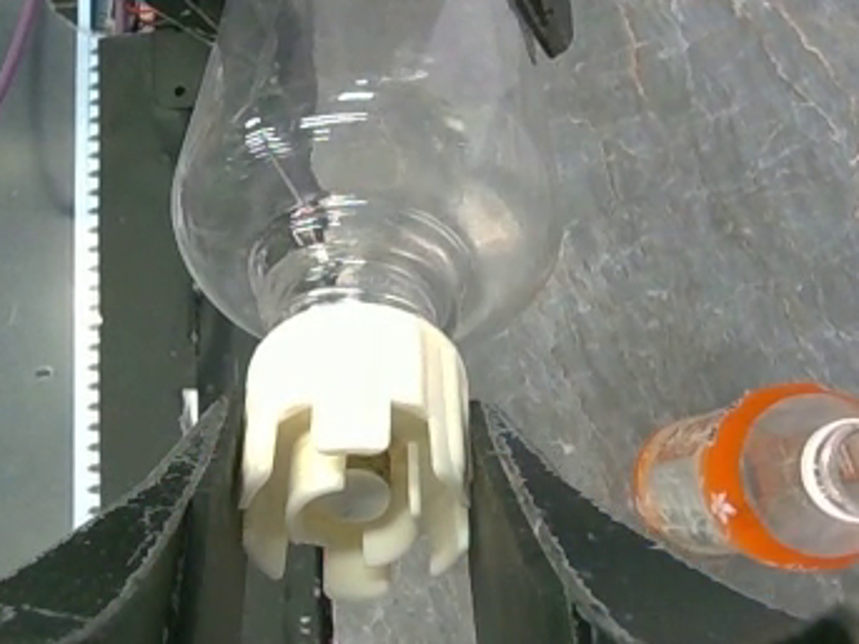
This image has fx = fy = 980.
The white ribbed cap at pixel <354, 464> won't move. To reach it, does the bottle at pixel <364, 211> go up or down in the image?
down
The gripper's maximum opening is 4 centimetres. Is the white ribbed cap at pixel <354, 464> narrow enough to go between the fingers? Return a boolean.
true
